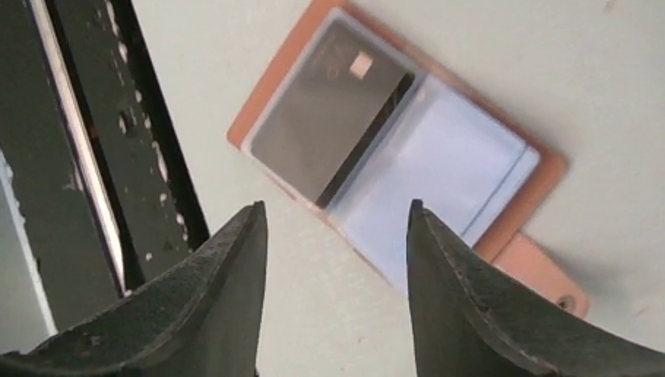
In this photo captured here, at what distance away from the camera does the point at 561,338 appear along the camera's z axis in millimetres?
76

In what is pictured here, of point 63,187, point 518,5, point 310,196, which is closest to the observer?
point 518,5

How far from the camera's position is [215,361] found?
8.5 centimetres

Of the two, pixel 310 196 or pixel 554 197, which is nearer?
pixel 554 197

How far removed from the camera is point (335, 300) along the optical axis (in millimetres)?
352

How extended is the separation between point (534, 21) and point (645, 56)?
0.053 metres

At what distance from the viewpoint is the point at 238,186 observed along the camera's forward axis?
36.9 cm

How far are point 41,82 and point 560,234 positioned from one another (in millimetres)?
331

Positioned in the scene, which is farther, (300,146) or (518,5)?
(300,146)

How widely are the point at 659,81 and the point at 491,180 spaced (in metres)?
0.089

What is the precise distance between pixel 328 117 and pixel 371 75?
1.28 inches

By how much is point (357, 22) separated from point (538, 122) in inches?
4.12

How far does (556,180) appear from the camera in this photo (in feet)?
0.992

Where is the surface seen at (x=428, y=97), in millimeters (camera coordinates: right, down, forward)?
(49, -46, 316)

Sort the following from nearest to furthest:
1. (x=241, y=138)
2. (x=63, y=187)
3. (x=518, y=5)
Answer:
1. (x=518, y=5)
2. (x=241, y=138)
3. (x=63, y=187)

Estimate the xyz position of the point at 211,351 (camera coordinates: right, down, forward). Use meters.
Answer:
(-0.015, 0.021, 0.082)

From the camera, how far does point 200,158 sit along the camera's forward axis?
377 millimetres

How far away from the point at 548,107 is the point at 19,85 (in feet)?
1.099

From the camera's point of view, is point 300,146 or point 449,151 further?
point 300,146

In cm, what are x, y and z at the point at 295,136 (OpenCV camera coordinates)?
(-1.9, -2.8, 34.0)

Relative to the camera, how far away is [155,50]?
382mm

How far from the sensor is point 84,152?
15.91 inches

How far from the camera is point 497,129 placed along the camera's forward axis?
0.306 m
